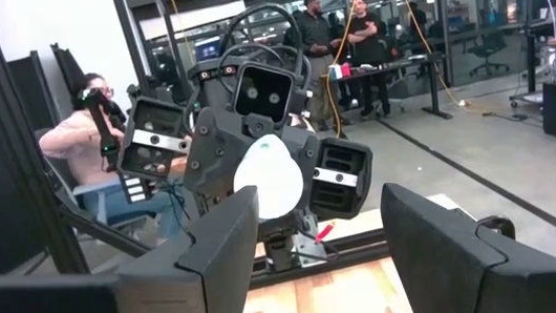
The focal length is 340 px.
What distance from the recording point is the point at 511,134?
3.191 metres

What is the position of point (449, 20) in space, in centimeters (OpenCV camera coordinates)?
(241.9, -191.4, 459.6)

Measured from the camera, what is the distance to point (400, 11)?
4561mm

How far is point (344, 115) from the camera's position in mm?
4849

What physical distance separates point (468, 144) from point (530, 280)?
364.7 cm

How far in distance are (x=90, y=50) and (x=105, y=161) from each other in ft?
8.355

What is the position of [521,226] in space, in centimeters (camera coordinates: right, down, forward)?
(142.5, 40.8, 192.5)

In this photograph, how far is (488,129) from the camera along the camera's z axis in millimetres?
3472

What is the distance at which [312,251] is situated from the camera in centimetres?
65.7

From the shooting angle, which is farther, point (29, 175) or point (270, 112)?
point (29, 175)

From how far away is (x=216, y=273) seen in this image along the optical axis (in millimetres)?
68

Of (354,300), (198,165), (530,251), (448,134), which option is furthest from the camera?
(448,134)

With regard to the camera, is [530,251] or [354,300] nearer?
[530,251]

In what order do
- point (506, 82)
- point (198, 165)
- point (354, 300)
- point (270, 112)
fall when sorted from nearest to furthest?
point (198, 165) < point (270, 112) < point (354, 300) < point (506, 82)

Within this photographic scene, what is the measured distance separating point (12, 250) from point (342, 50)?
3851 mm

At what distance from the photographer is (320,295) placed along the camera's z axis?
58.7 cm

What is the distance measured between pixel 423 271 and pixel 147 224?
6.863ft

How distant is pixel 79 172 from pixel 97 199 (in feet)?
0.570

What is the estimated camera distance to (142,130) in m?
0.253

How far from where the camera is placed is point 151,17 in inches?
182.69

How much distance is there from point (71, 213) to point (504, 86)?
17.750 feet

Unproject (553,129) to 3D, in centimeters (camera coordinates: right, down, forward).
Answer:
(247.6, -23.8, 291.3)

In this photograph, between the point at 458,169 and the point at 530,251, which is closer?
the point at 530,251
